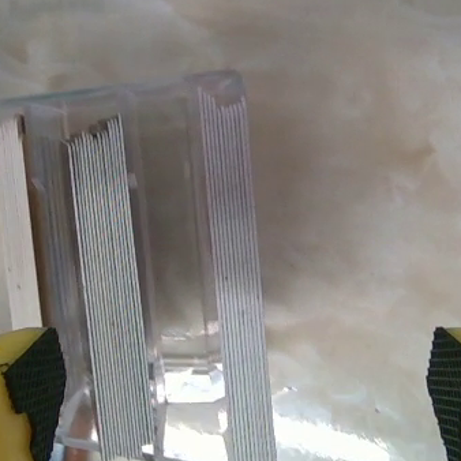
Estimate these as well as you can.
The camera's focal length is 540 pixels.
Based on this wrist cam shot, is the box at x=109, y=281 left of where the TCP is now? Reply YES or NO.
YES
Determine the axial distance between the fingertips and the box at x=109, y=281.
39 mm forward.
